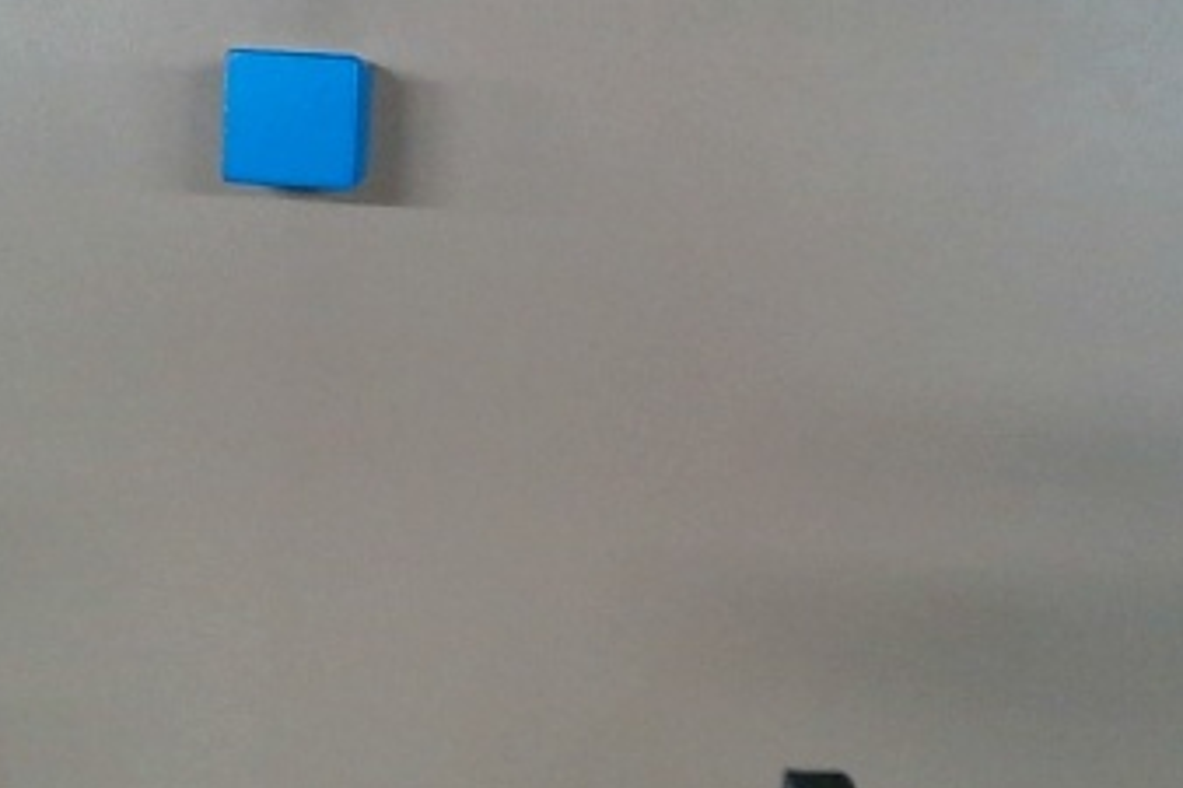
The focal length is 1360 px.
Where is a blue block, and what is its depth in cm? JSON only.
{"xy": [292, 110], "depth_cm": 49.1}
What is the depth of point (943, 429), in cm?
54.9
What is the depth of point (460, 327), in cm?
55.2
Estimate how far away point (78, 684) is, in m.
0.58
